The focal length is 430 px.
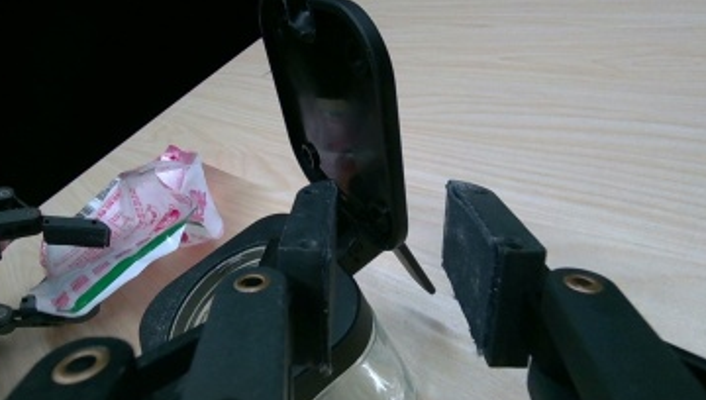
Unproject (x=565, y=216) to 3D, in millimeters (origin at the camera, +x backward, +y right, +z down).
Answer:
(-226, 113, 9)

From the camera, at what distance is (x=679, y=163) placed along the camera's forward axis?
22.5 cm

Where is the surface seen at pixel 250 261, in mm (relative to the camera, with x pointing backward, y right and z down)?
(-175, -42, 25)

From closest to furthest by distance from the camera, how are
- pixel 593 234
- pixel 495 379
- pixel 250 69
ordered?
pixel 495 379 < pixel 593 234 < pixel 250 69

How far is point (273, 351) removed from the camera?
56 mm

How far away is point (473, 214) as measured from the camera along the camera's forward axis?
0.084 meters

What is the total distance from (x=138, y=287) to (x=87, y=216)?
0.312 ft

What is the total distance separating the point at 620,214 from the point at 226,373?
22.3cm

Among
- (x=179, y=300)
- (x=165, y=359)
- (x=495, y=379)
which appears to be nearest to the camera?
(x=165, y=359)

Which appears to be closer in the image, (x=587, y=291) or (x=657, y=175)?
(x=587, y=291)

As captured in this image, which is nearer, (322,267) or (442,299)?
(322,267)

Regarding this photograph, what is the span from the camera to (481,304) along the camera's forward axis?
0.079 m

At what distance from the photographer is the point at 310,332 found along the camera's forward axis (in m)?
0.077

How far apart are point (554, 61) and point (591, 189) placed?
14.0 cm

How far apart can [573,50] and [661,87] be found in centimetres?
8.0

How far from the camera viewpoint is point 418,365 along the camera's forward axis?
0.198 metres

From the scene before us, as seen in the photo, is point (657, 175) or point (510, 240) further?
point (657, 175)

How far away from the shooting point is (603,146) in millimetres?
251

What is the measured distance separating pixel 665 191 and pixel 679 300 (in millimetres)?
64

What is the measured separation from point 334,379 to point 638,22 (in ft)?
1.166

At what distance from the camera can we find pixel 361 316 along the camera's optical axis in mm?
135

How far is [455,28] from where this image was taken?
422 millimetres

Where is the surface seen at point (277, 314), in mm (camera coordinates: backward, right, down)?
(-63, -11, 17)
